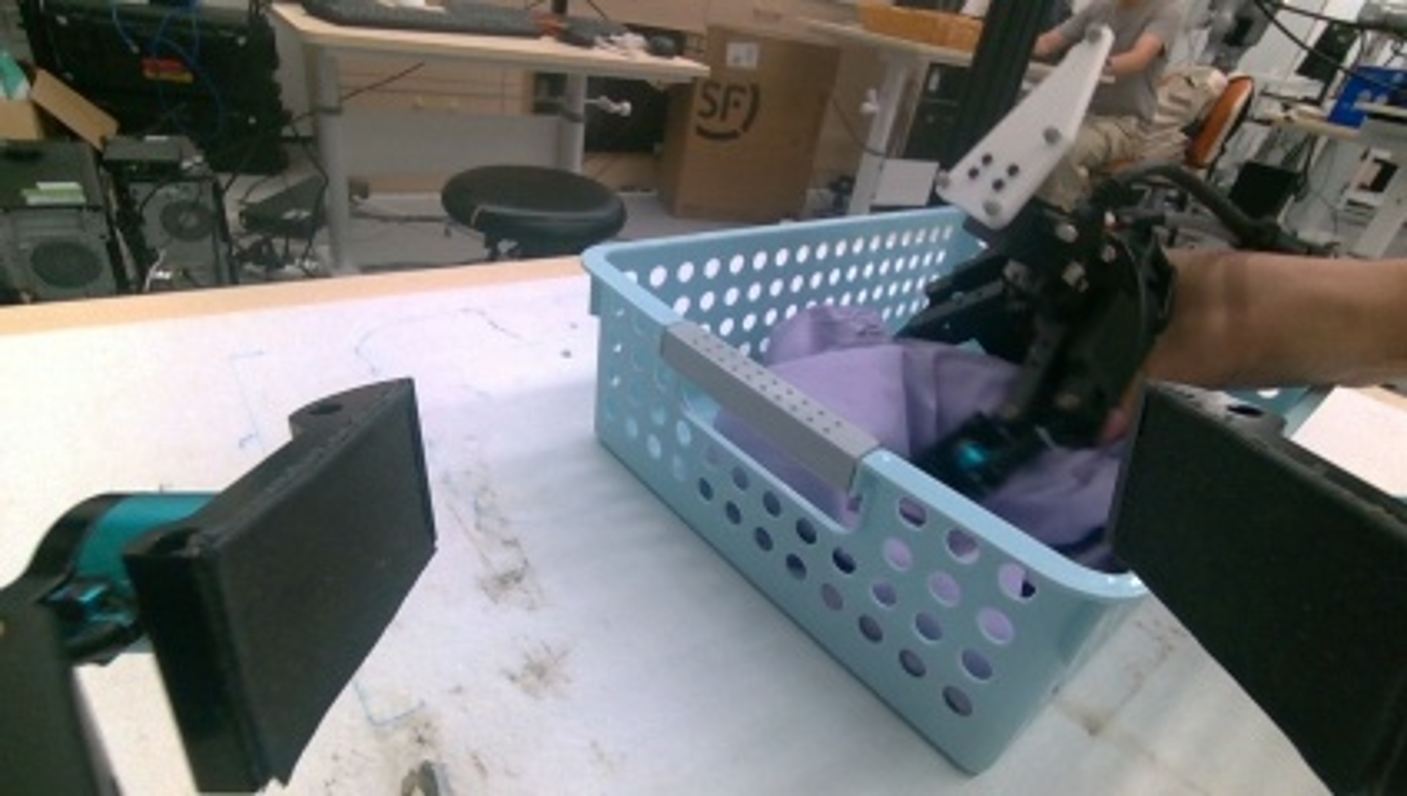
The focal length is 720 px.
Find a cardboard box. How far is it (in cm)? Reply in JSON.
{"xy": [754, 124], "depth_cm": 260.9}
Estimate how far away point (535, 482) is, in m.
0.282
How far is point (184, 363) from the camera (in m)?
0.313
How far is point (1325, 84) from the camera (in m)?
3.642
